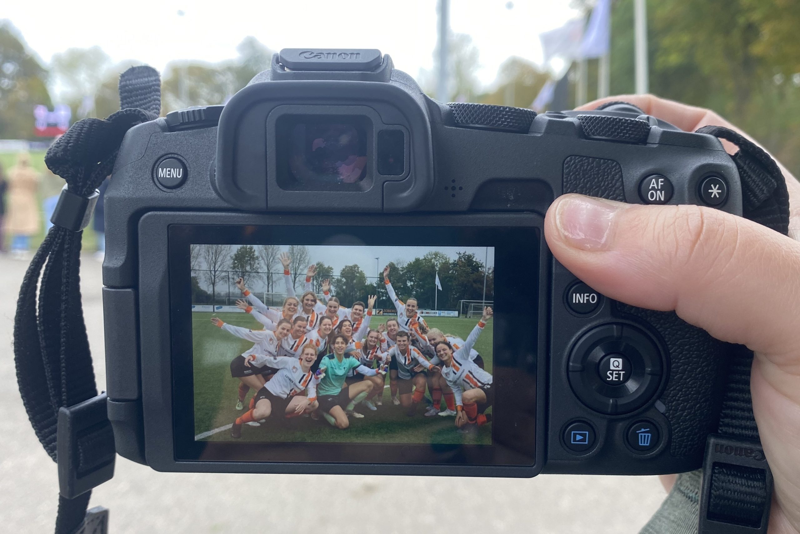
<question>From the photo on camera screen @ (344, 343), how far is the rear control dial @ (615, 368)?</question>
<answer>Around 57 millimeters.</answer>
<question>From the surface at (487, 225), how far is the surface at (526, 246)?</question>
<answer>Around 9 millimeters.</answer>
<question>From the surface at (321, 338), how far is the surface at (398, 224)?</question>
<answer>Around 28 millimeters.</answer>
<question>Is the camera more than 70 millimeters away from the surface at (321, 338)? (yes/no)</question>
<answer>Yes.</answer>
